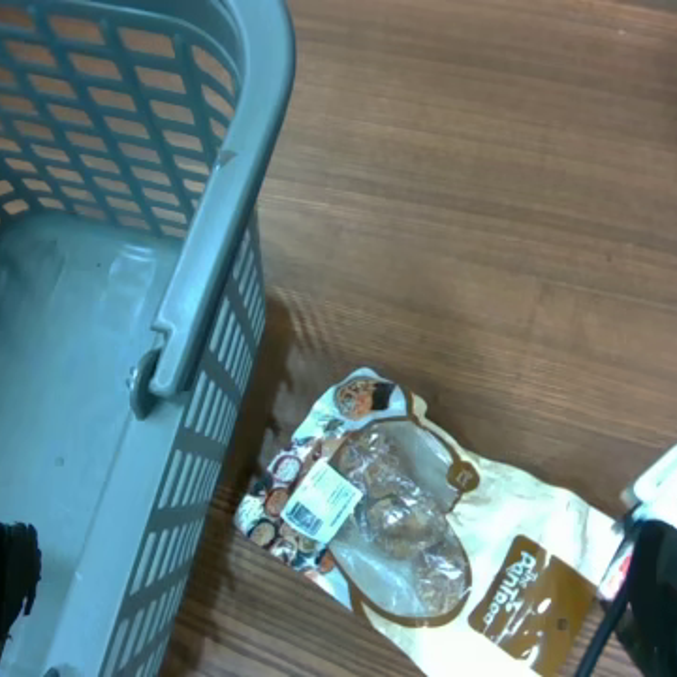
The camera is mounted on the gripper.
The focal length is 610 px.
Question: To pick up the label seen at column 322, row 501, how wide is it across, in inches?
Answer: About 1.6 in.

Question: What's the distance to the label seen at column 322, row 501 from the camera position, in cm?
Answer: The depth is 41.8 cm.

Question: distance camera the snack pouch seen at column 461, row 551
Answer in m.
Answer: It's 0.402 m away.

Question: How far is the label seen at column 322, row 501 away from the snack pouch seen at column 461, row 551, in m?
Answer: About 0.098 m.

